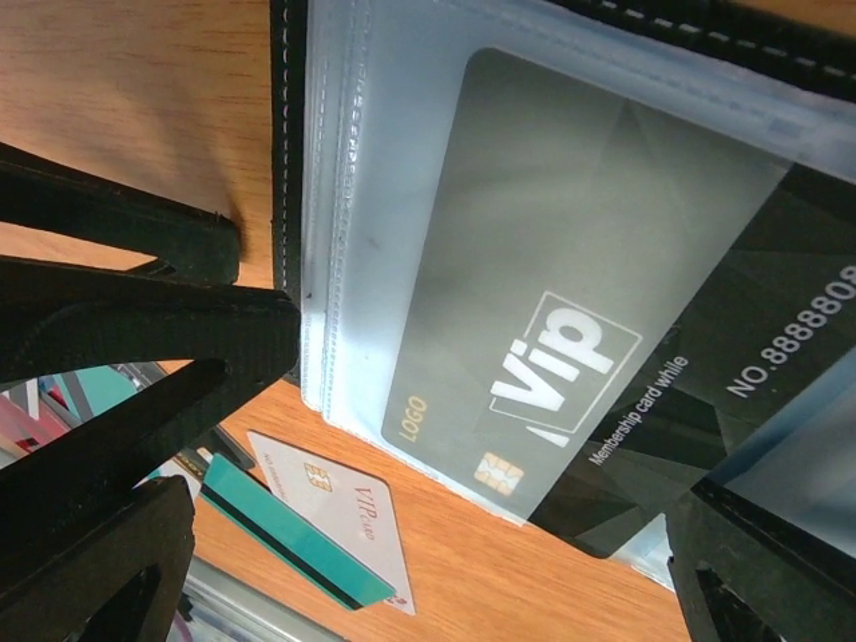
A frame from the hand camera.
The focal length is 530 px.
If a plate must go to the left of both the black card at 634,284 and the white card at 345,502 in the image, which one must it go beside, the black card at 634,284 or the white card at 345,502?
The white card
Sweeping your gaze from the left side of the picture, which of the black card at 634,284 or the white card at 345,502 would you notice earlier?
The white card
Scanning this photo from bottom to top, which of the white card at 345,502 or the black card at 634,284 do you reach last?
The black card
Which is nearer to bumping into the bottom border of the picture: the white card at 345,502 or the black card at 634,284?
The white card
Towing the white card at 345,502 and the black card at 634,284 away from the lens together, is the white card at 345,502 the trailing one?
No
